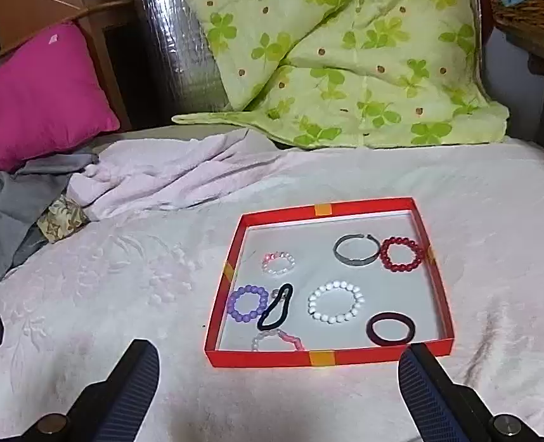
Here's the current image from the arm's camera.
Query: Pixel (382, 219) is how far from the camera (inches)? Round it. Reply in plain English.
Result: Somewhere near 22 inches.
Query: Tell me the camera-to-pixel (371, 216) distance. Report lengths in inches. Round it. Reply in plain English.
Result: Pixel (371, 216) sits about 23 inches away.
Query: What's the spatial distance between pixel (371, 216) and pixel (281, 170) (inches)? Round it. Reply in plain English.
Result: Looks like 11 inches.
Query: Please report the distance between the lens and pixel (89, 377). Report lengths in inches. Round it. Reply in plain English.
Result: The camera is 17 inches from pixel (89, 377).
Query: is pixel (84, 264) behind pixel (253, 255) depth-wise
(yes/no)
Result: yes
